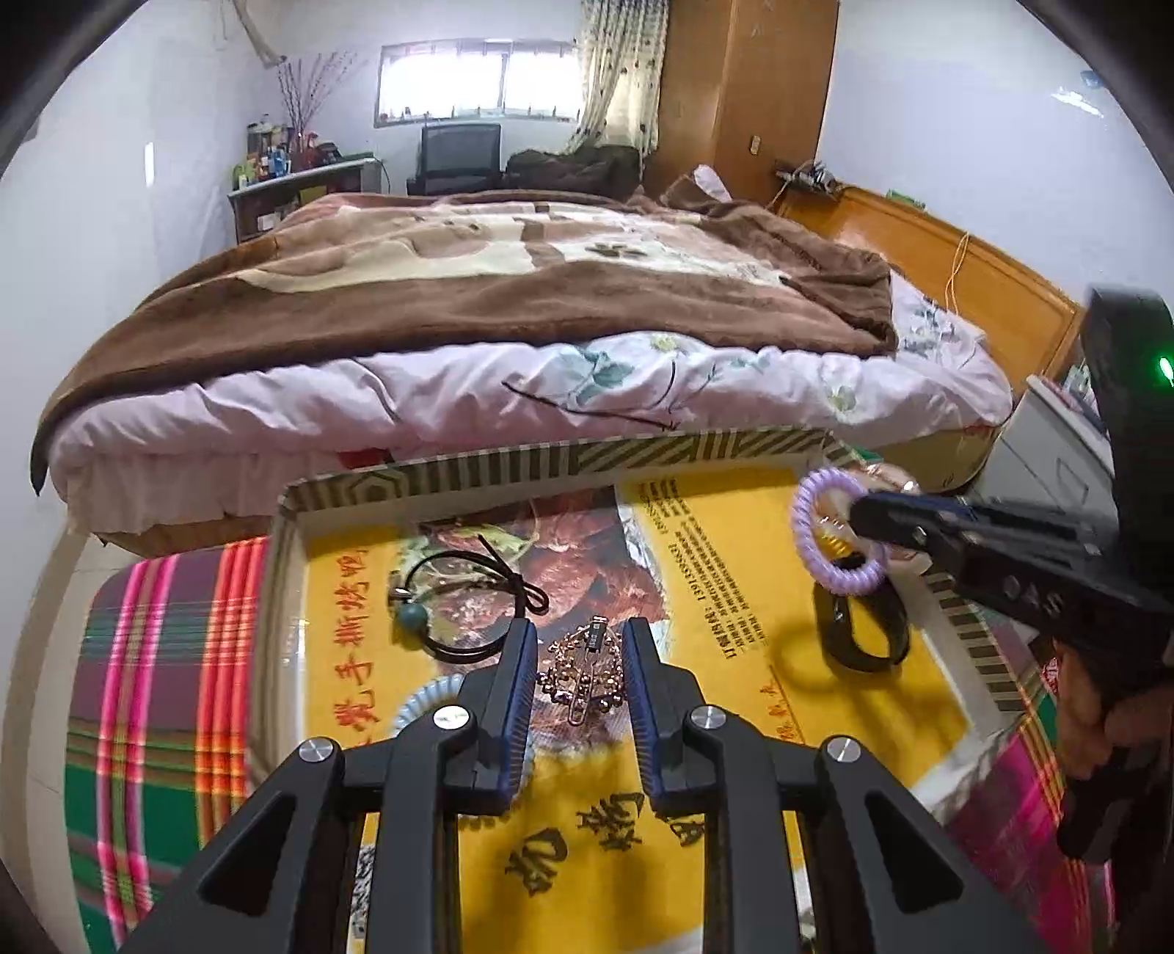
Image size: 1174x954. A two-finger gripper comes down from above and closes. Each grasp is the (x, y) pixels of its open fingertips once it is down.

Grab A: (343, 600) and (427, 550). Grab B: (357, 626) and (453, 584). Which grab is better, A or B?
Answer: B

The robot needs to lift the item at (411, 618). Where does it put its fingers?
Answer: [[367, 619], [444, 592]]

